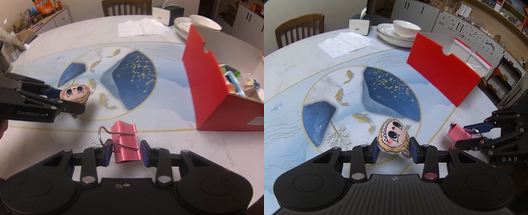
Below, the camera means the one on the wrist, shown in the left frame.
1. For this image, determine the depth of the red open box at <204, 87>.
It's about 194 millimeters away.
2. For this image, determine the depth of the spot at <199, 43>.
It's about 206 millimeters away.
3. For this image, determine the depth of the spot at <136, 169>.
It's about 186 millimeters away.
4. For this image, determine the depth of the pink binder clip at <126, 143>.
It's about 137 millimeters away.
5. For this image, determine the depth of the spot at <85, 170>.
It's about 61 millimeters away.
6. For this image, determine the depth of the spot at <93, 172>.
It's about 61 millimeters away.
